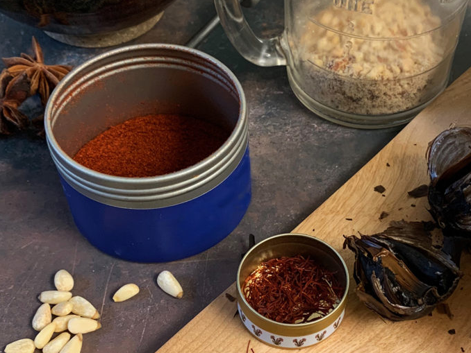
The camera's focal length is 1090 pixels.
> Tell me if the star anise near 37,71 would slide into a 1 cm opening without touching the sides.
No
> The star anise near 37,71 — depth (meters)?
0.434 m from the camera.
